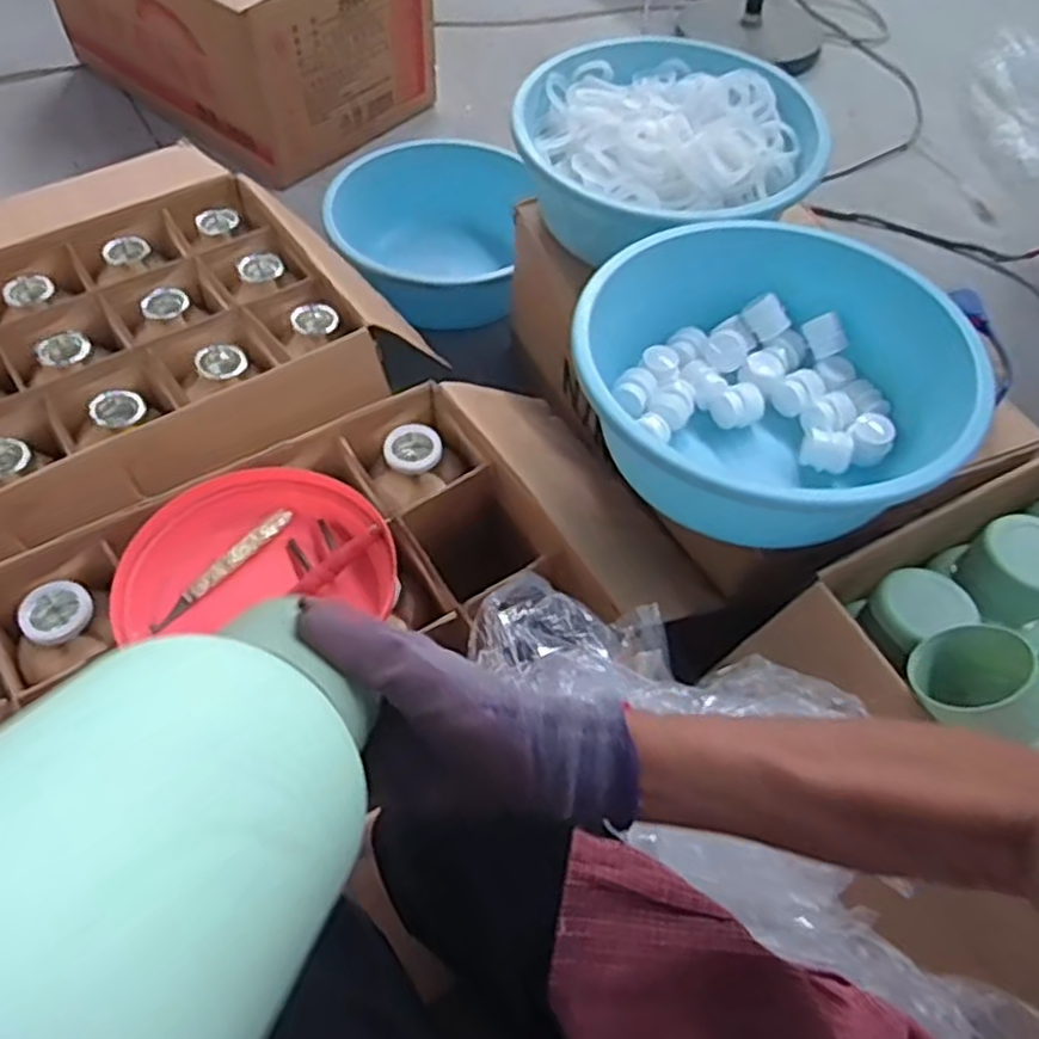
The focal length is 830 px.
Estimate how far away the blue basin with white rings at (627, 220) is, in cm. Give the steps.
Edges: (513, 139), (830, 139)
True size ≈ 39.3 cm
Size in the image = 830 - 513 = 317 px
Depth = focal length × true size / size in the image = 830 × 39.3 / 317 = 102.9 cm
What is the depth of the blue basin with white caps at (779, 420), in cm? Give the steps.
Edges: (577, 378), (996, 378)
True size ≈ 41.2 cm
Size in the image = 996 - 577 = 419 px
Depth = focal length × true size / size in the image = 830 × 41.2 / 419 = 81.6 cm
